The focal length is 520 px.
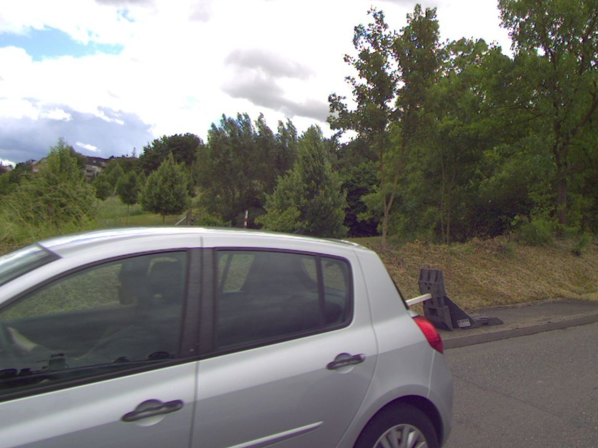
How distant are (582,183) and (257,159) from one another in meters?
50.7

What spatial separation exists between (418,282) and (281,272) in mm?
774

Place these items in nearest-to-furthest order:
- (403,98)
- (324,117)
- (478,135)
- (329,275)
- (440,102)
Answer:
(329,275), (403,98), (440,102), (324,117), (478,135)

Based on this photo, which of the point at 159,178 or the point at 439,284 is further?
the point at 159,178

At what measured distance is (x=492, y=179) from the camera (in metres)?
21.4

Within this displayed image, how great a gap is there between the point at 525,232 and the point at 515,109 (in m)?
6.58

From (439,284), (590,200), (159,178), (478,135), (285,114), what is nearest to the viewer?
(439,284)

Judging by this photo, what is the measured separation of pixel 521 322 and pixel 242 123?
62154 mm

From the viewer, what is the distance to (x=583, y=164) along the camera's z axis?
1625 cm

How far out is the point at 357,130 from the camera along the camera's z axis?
12.4m

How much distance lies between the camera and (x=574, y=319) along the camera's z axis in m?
8.04

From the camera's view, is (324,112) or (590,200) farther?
(590,200)

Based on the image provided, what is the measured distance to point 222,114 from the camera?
6843 centimetres

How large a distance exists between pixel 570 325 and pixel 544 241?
5.87 metres

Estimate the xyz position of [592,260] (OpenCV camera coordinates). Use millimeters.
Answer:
(7391, 901, 12807)

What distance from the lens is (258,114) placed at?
66670mm

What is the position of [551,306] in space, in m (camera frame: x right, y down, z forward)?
(4.24, 1.34, 8.57)

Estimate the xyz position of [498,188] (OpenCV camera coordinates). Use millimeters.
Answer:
(6855, -1185, 17595)

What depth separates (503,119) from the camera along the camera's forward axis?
54.1ft

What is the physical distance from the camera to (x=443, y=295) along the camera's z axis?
3006mm

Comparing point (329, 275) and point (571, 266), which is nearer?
point (329, 275)

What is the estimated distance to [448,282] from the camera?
303 cm

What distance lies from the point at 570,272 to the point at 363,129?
5.69 metres
